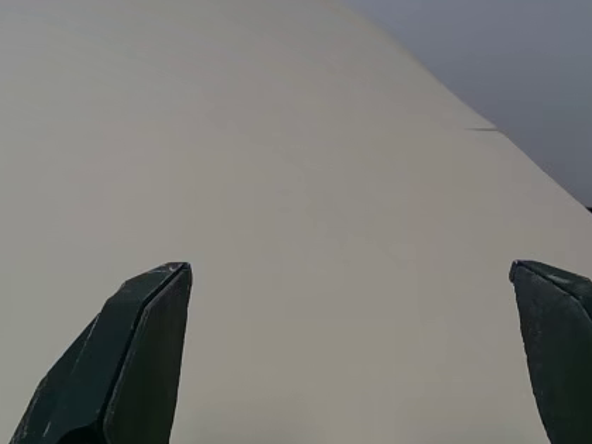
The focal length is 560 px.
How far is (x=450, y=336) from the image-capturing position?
25.5cm

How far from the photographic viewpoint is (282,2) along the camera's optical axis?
2.701 ft

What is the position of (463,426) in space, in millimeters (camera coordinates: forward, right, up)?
(210, 65, -80)

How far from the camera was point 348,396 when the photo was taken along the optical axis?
215mm

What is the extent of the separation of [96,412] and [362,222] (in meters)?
0.265

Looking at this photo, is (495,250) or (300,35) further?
(300,35)

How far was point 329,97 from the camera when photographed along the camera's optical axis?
51.0 centimetres

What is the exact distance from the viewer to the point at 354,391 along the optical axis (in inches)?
8.55

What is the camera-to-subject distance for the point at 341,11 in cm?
83.8

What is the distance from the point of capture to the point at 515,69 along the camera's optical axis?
1.250m

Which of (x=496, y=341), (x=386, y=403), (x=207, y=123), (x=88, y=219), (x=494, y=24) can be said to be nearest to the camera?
(x=386, y=403)

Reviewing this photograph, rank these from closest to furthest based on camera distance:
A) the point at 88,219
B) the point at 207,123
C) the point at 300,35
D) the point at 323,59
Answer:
the point at 88,219 → the point at 207,123 → the point at 323,59 → the point at 300,35

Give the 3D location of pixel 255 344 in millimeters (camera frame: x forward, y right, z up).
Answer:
(232, -17, -52)

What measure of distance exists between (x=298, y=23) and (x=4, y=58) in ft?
1.226

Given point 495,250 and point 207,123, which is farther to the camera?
point 207,123

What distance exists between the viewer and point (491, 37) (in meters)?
1.186

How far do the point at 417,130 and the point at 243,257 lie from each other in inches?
9.95

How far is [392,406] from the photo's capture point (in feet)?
0.701

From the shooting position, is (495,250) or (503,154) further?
(503,154)

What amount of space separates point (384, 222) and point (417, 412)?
0.471 feet

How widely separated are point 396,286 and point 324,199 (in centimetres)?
8.8

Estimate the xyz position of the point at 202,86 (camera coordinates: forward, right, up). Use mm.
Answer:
(486, -80, 116)

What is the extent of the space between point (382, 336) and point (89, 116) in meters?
0.272
